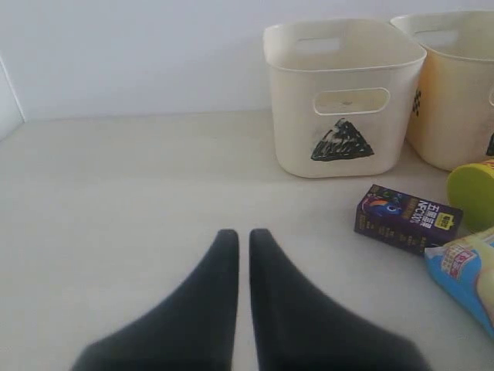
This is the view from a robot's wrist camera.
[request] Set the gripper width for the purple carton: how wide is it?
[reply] 5.5 cm
